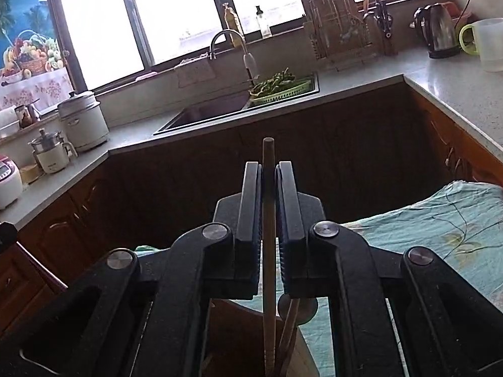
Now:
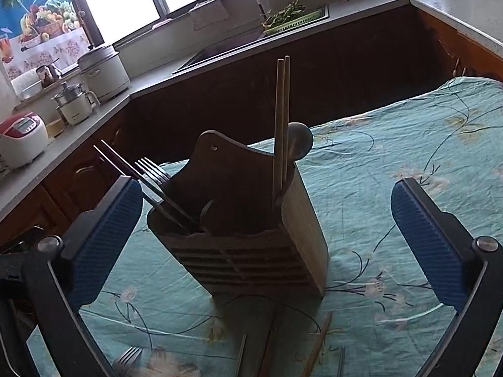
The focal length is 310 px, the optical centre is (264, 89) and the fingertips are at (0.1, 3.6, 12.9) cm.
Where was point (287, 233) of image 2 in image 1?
out of view
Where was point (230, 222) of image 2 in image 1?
[229, 371]
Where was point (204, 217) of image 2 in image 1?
[205, 369]
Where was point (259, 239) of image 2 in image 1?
out of view
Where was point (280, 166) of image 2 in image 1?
[284, 336]
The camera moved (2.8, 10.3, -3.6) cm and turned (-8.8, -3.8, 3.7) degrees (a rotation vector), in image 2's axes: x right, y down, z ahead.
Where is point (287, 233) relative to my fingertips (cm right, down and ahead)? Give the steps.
Same point in image 1: out of view, so can't triangulate
Estimated depth ≈ 22.6 cm
Right of the camera ≈ 1.9 cm
Down from the camera ≈ 11.3 cm
Offset = (right, down, depth) − fingertips = (1.9, 11.3, 22.6) − (0.1, 3.6, 12.9) = (1.8, 7.7, 9.7) cm
Would closing now pinch that exact spot? no
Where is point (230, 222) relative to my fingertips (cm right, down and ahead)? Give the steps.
Same point in image 1: (229, 371)
Lens distortion: too large to triangulate
Estimated depth ≈ 26.4 cm
Right of the camera ≈ -3.1 cm
Down from the camera ≈ 12.1 cm
Offset = (right, down, depth) − fingertips = (-3.1, 12.1, 26.4) − (0.1, 3.6, 12.9) = (-3.2, 8.5, 13.5) cm
Would closing now pinch that exact spot? no
